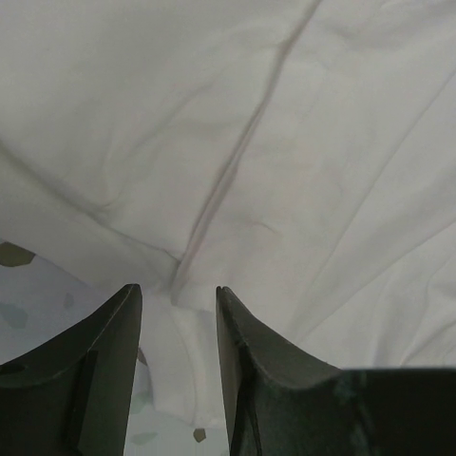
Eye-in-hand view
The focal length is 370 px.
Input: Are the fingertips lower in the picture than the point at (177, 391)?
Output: No.
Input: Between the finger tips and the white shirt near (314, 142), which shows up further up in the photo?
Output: The white shirt near (314, 142) is further up in the photo.
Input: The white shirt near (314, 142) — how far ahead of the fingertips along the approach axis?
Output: Roughly 72 mm ahead of the tips.
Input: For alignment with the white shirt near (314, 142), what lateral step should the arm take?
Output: Roughly 66 mm to the right.
